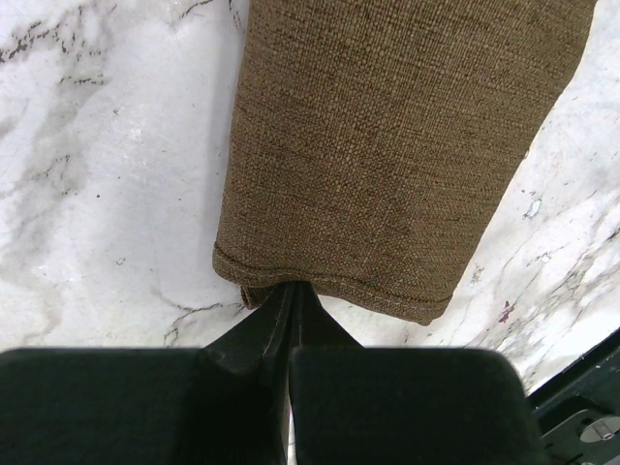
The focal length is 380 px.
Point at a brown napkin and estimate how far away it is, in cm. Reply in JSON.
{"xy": [388, 116], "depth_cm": 10.2}
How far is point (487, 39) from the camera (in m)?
0.095
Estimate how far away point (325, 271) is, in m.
0.128
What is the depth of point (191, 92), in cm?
10.9
